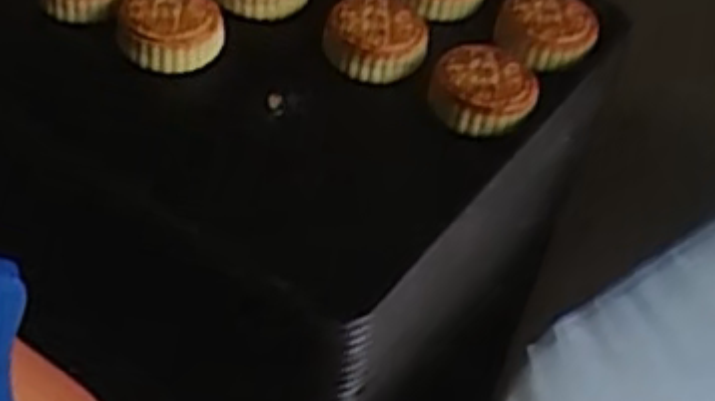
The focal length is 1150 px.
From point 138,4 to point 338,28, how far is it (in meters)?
0.145

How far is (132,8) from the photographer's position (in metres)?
0.818

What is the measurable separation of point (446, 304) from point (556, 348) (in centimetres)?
7.8

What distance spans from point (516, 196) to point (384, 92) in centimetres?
12.5

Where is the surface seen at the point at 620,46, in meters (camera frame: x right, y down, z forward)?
(0.190, -0.111, 0.840)

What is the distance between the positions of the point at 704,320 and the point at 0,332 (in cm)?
60.4

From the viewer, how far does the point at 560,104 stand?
78.4 centimetres

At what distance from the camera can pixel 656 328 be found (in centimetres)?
77.2

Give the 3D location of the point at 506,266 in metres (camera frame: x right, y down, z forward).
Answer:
(0.107, 0.047, 0.834)

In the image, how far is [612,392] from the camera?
2.401 feet

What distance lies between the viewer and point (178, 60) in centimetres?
81.7

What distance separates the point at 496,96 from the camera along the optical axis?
80.5 centimetres

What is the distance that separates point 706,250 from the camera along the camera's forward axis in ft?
2.683

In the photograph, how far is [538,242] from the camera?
87.1cm

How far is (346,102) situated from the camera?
0.838m

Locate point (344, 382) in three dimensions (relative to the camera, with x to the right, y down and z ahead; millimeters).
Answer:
(-8, 108, 684)

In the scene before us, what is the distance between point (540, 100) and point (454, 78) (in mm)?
62

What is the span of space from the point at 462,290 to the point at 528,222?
0.275ft
